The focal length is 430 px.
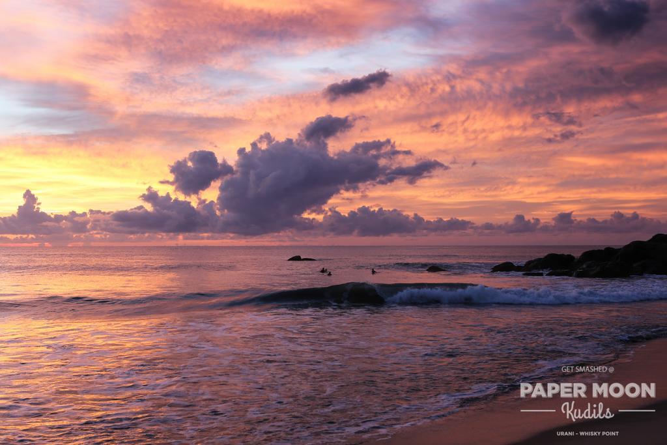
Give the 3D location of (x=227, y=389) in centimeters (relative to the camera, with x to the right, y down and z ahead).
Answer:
(-225, 355, 908)

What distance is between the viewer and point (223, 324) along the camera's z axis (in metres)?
17.5

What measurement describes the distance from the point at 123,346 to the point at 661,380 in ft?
46.9

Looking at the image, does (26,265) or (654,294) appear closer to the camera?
(654,294)

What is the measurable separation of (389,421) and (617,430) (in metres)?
3.50

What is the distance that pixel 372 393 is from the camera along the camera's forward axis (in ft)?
28.6

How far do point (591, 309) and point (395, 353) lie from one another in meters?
15.2

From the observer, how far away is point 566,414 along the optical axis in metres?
7.51

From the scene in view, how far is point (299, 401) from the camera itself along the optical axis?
835 centimetres

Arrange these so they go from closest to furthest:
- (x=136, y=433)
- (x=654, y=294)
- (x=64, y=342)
(x=136, y=433), (x=64, y=342), (x=654, y=294)

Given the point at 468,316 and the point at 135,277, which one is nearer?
the point at 468,316

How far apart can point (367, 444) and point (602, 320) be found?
1631 centimetres

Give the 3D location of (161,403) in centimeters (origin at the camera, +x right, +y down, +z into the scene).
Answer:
(-333, 351, 830)

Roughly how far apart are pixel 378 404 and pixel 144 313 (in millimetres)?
17325

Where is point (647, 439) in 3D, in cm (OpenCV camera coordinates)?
(454, 314, 619)

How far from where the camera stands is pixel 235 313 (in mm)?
21375

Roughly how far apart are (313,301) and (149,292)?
13879 mm

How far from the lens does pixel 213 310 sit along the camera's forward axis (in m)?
22.7

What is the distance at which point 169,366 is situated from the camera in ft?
35.8

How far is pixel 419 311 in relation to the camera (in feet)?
71.2

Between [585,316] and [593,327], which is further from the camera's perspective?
[585,316]

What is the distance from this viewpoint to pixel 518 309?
22672 mm

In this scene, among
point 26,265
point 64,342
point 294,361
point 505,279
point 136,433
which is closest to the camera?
point 136,433
